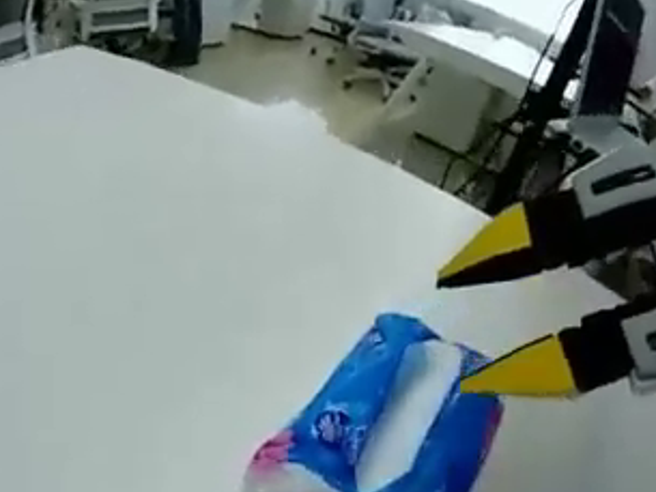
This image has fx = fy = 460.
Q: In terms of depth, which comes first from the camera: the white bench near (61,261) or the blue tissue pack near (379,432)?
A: The blue tissue pack.
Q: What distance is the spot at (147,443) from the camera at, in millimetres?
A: ~211 mm.
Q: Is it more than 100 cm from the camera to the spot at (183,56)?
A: Yes.
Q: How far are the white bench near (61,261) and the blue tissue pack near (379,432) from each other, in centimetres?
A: ~26.7 cm.
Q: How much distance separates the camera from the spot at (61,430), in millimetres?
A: ~203 mm.
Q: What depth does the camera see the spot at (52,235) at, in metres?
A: ~0.325 m.
